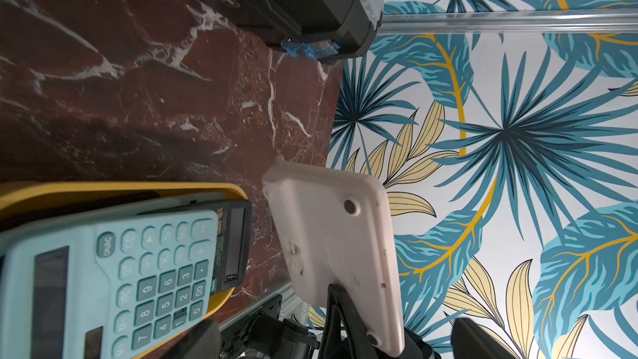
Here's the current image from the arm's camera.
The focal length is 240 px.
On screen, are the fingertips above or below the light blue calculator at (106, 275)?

below

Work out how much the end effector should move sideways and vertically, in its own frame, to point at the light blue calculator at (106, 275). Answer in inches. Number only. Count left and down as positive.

(+6.8, +1.9)

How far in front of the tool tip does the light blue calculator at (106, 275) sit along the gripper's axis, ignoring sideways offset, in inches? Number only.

2.9

